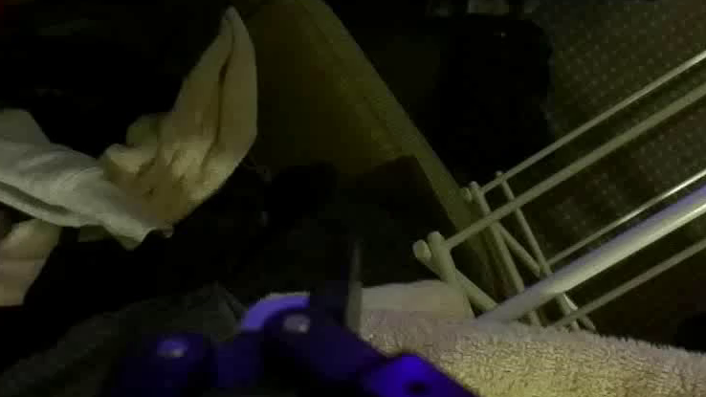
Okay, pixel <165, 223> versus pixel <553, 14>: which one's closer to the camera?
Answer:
Pixel <165, 223>.
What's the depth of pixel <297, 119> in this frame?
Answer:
Approx. 87.4 centimetres.
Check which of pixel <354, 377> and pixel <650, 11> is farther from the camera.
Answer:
Pixel <650, 11>.
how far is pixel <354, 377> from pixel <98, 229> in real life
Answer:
Approx. 63.5 centimetres.
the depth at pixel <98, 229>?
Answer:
Approx. 68.5 centimetres.
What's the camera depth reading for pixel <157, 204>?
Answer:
Approx. 68.1 centimetres.
